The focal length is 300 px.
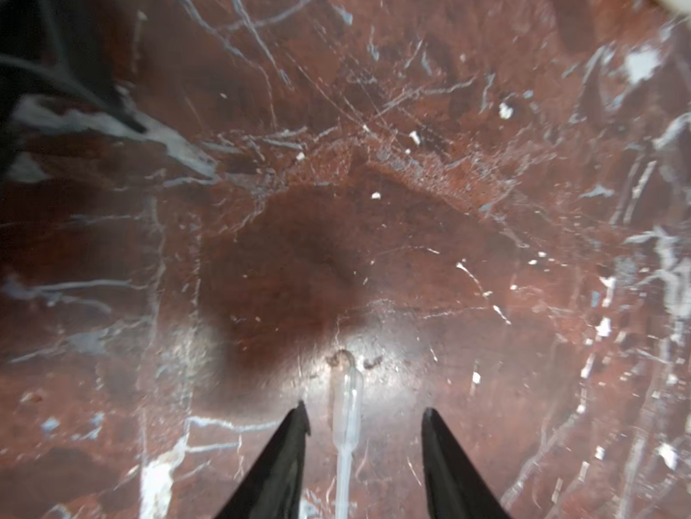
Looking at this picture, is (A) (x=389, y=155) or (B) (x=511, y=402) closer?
(A) (x=389, y=155)

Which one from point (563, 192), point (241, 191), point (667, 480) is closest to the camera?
point (241, 191)

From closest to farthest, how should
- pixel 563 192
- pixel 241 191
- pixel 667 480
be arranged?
pixel 241 191, pixel 563 192, pixel 667 480

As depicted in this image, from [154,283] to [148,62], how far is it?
0.063 metres

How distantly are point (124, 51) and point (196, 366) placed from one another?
0.313 feet

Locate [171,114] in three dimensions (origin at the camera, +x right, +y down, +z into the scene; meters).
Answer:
(-0.053, -0.042, 0.094)

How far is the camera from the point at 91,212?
0.312 ft

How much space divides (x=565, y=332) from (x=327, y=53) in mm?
168

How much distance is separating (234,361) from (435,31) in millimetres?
137

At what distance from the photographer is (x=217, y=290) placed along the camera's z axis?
108mm

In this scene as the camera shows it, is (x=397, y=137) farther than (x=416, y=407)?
No

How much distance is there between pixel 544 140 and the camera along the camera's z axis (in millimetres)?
126

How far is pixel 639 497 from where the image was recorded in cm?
19.8

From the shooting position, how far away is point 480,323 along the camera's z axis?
13.7cm

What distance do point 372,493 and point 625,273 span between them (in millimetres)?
171

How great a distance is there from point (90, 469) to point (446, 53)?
191 millimetres

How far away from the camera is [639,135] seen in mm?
137

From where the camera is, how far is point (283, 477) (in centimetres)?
7.3

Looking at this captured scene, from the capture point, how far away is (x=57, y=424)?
105mm

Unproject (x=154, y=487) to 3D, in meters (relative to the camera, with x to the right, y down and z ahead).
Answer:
(-0.071, 0.080, 0.117)

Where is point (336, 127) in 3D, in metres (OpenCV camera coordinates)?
(-0.003, -0.044, 0.106)

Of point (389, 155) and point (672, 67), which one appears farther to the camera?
point (672, 67)

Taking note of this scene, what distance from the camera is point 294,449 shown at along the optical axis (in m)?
0.084
